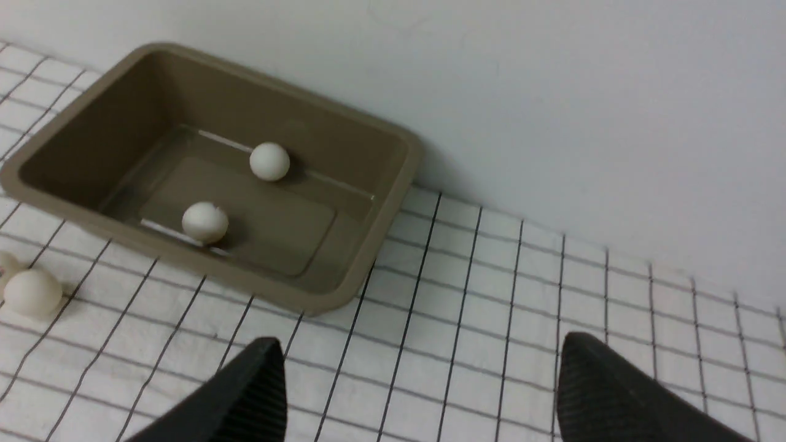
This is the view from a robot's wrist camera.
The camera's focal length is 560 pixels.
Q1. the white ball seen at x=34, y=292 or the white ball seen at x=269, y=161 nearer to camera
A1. white ball seen at x=34, y=292

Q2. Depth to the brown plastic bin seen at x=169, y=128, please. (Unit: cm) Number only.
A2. 61.4

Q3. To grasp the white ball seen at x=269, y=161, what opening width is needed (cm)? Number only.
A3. 4.1

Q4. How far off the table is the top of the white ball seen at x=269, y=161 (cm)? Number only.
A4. 3.7

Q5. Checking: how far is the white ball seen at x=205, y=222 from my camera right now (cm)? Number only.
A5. 51.8

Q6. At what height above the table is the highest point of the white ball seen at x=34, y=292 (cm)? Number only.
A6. 3.2

